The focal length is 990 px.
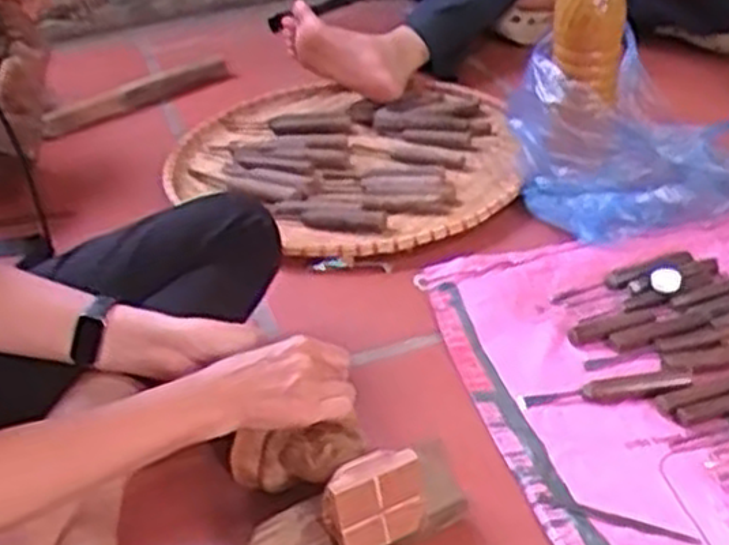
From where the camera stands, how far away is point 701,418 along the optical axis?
90.8cm

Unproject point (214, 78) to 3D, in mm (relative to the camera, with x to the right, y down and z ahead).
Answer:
(-222, -288, 1491)

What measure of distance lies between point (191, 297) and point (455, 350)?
27.4 centimetres

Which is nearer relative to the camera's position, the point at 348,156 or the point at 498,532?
the point at 498,532

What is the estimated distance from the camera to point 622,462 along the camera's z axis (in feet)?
2.88

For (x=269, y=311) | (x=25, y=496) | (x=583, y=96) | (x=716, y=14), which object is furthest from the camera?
(x=716, y=14)

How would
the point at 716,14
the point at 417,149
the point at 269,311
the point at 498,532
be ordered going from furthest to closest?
1. the point at 716,14
2. the point at 417,149
3. the point at 269,311
4. the point at 498,532

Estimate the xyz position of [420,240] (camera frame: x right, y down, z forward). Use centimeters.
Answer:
(6.6, -3.8, 117.5)

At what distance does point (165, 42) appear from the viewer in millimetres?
1624

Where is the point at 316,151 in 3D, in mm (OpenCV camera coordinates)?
(-64, -162, 1341)

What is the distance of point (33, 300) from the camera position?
0.83m

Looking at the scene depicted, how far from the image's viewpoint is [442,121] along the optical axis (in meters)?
1.38

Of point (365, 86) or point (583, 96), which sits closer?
point (583, 96)

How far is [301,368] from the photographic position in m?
0.78

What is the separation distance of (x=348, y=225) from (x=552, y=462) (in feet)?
1.40

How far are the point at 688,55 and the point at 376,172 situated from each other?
594mm

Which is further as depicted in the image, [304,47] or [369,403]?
[304,47]

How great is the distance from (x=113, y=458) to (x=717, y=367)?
58.0 centimetres

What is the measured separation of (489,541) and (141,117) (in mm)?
894

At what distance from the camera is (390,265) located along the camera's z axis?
113.7 centimetres

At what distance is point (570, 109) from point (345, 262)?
12.52 inches

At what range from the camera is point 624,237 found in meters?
1.12

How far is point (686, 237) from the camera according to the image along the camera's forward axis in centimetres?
113.0
